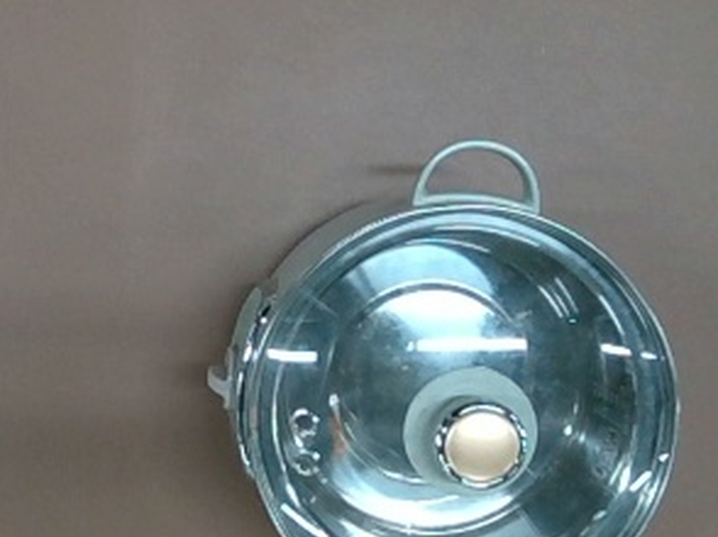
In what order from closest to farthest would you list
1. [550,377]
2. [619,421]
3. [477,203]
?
[477,203]
[619,421]
[550,377]

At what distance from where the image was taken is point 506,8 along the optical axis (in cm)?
65.2

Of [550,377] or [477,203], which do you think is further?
[550,377]

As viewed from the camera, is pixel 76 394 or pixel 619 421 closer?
pixel 619 421

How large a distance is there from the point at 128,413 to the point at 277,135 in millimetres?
218

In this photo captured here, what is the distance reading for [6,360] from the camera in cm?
63.4

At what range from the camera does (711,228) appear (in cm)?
67.7

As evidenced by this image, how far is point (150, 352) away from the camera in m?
0.64

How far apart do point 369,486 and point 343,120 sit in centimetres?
24.3

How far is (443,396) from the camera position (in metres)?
0.50

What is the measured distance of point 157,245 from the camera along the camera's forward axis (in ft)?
2.10

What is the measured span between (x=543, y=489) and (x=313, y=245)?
0.21m

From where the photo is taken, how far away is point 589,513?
0.58 m

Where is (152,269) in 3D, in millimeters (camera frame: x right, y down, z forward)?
(-143, 1, 640)

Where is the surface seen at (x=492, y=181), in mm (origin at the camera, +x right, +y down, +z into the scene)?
(89, -59, 659)

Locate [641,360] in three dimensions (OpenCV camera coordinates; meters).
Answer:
(0.160, 0.053, 0.565)

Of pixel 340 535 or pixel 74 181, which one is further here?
pixel 74 181

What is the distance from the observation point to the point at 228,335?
64.8 centimetres

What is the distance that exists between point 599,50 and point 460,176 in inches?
5.02

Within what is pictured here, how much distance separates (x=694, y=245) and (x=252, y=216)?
304mm

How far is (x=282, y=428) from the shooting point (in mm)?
553

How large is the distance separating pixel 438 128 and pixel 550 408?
200mm

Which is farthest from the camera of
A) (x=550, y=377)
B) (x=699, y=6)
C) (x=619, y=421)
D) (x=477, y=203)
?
(x=699, y=6)
